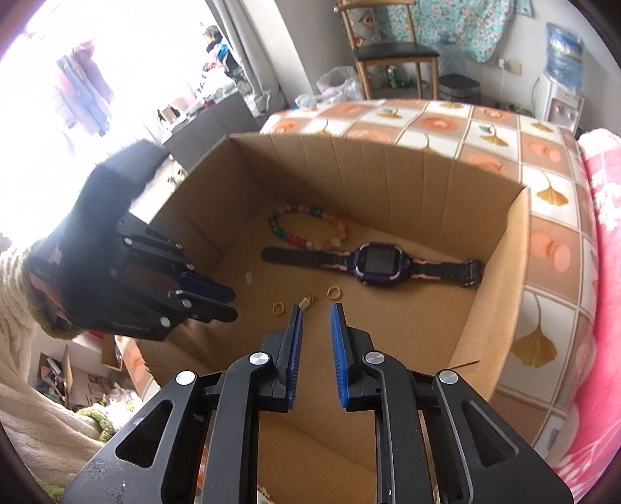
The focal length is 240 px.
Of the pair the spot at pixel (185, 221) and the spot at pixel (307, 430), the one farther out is the spot at pixel (185, 221).
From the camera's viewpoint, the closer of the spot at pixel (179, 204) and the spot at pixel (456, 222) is the spot at pixel (456, 222).
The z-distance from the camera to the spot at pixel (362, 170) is 0.19 m.
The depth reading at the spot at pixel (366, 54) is 0.78 m.
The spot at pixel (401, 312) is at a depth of 0.19 m.
